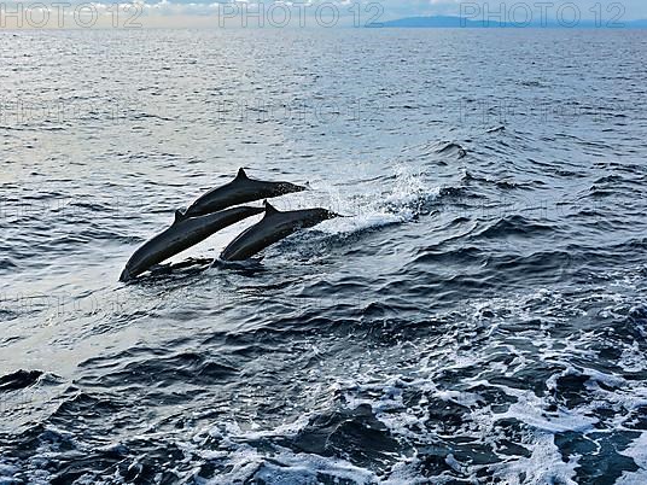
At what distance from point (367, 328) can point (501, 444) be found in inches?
167

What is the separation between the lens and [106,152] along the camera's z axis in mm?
34854

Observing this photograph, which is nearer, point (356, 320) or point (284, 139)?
point (356, 320)

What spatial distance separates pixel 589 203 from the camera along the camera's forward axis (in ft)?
73.4

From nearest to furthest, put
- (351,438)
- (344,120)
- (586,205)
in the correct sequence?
(351,438) < (586,205) < (344,120)

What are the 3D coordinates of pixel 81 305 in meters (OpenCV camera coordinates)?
(-5.09, 1.33, 15.28)

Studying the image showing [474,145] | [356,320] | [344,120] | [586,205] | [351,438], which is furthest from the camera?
[344,120]

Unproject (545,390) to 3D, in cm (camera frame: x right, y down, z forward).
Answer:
(337, 225, 1092)

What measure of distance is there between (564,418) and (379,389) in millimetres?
2721

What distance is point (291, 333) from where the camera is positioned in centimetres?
1329

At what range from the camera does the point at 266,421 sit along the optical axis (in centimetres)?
1027

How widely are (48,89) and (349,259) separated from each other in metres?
57.2

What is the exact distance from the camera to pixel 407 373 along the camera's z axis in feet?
37.9

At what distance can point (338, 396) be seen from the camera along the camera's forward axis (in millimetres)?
10904

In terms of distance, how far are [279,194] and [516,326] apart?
8.86 meters

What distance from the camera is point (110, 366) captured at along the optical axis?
1231 cm

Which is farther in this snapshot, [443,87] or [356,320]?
[443,87]

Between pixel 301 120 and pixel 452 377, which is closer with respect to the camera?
pixel 452 377

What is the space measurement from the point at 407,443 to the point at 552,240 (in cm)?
1029

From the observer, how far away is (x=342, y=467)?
9200mm

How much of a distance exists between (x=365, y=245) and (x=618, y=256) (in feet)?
20.3

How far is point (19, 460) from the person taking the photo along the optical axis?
9.44 meters

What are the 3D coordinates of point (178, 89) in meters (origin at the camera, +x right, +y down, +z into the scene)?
(-13.69, -14.38, 68.20)
